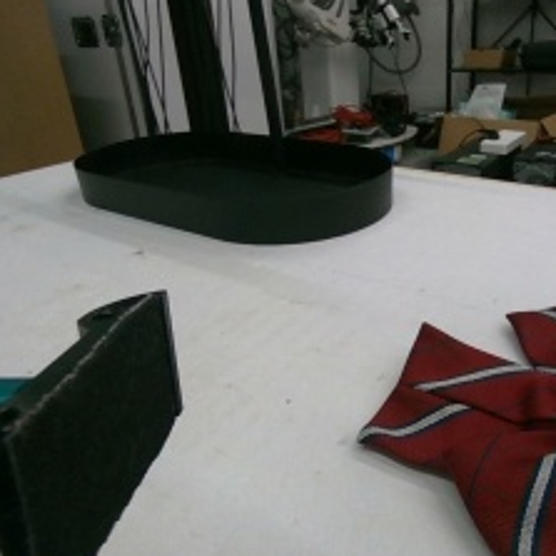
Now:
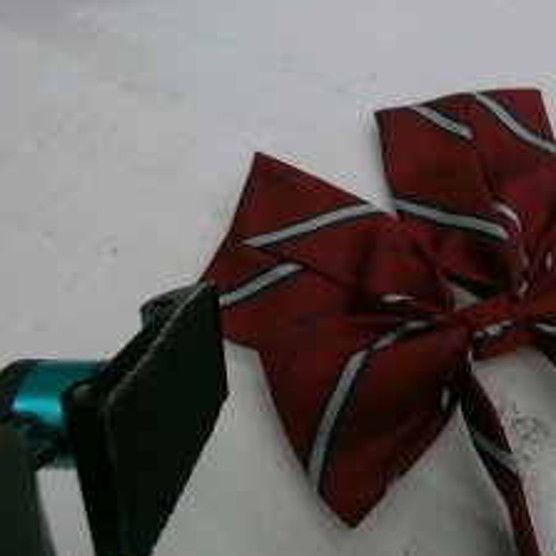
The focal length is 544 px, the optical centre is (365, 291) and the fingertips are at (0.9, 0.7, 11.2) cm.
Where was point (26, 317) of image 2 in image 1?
[206, 444]
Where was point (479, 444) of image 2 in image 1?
out of view
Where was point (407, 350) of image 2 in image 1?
out of view
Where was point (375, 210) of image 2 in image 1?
[526, 369]
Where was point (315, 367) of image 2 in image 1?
[506, 470]
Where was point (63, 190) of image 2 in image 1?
[243, 360]
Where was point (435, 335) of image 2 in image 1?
out of view
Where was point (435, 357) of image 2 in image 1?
out of view
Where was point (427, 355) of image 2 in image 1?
out of view
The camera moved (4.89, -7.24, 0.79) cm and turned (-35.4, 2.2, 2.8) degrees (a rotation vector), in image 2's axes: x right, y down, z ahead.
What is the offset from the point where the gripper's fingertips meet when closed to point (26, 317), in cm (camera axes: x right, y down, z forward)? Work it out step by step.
Match in image 1: (206, 444)
Lens distortion: small
With the camera's turn undone = (206, 444) rotated by (35.4, -2.2, -2.8) degrees = (179, 105)
Parallax in y = 105 − 317 = -212 px
Pixels from centre = 105 − 291 = -186 px
Depth = (focal length × move down − pixels from centre × move ahead) / parallax = (544 × (-7.24) − (-186) × 0.79) / (-212) = (-3938.56 − (-146.94)) / (-212) = -3791.62 / (-212) = 17.9 cm
Right of the camera ≈ -11.3 cm
Down from the camera ≈ 0.9 cm
From the fingertips = (right, down, depth) − fingertips = (-11.3, 0.9, 17.9) − (0.9, 0.7, 11.2) = (-12.2, 0.2, 6.7) cm
Between the fingers? no
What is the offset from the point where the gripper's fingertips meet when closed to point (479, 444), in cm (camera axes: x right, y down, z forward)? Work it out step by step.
Match in image 1: out of view, so can't triangulate
Estimated depth ≈ 14.8 cm
Right of the camera = (x − centre x) × depth / focal length = (479 − 365) × 14.8 / 544 = 3.1 cm
Down from the camera = (y − centre y) × depth / focal length = (444 − 291) × 14.8 / 544 = 4.2 cm
From the fingertips = (right, down, depth) − fingertips = (3.1, 4.2, 14.8) − (0.9, 0.7, 11.2) = (2.2, 3.5, 3.6) cm
Between the fingers? no
